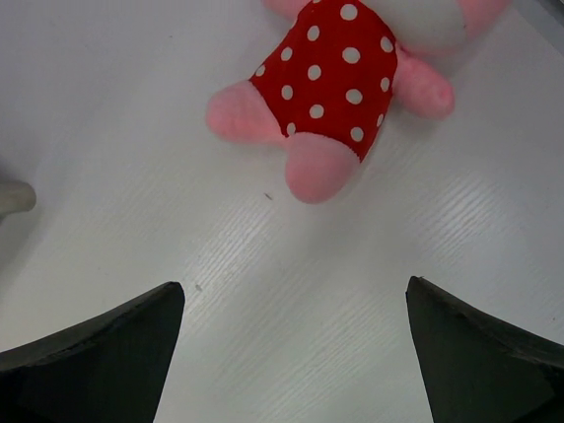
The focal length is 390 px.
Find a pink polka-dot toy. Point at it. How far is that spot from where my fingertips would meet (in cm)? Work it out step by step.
Where the fingertips would meet: pixel (293, 289), depth: about 14.9 cm
Pink polka-dot toy: pixel (317, 99), depth: about 19.9 cm
Forward = object depth - fingertip depth = 19.9 - 14.9 = 5.0 cm
Right of the fingertips: about 1.1 cm
Down from the fingertips: about -9.1 cm
Distance = sqrt(forward^2 + right^2 + down^2) = sqrt(5.0^2 + 1.1^2 + (-9.1)^2) = 10.4 cm
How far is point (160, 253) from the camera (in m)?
0.301
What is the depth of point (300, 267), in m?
0.291
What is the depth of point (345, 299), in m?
0.291
